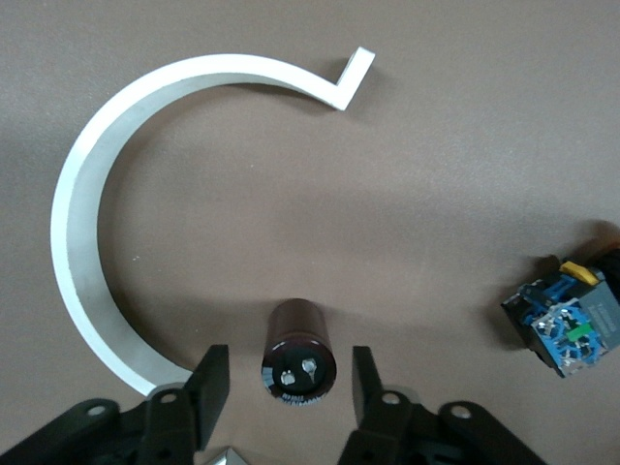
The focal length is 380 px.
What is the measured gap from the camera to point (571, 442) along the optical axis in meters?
0.213

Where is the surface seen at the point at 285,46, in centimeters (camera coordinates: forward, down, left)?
(16.8, -8.6, 1.2)

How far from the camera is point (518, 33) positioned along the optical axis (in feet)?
0.567

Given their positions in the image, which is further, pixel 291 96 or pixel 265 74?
pixel 291 96

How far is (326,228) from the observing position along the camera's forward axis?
0.601ft

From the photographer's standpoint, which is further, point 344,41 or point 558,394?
point 558,394

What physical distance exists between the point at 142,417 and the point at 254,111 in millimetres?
129

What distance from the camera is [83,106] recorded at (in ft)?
0.549

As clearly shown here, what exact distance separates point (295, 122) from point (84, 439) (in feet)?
0.461

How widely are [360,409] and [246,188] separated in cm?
10.7

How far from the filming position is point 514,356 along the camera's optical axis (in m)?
0.201

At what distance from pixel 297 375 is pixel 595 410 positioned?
0.183m

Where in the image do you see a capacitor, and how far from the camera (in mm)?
[298, 351], 143 mm

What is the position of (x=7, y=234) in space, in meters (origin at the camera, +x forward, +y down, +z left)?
(0.175, -0.001, 0.144)

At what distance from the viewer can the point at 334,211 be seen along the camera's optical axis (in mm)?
182

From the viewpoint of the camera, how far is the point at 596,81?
0.586 ft

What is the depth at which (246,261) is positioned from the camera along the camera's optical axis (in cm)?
18.3

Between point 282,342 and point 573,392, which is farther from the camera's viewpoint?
point 573,392
